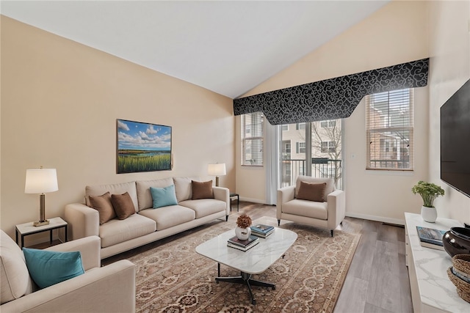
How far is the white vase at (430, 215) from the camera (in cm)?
231.2
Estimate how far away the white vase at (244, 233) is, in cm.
221.3
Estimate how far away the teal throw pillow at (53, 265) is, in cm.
123.7
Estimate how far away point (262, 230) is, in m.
2.469
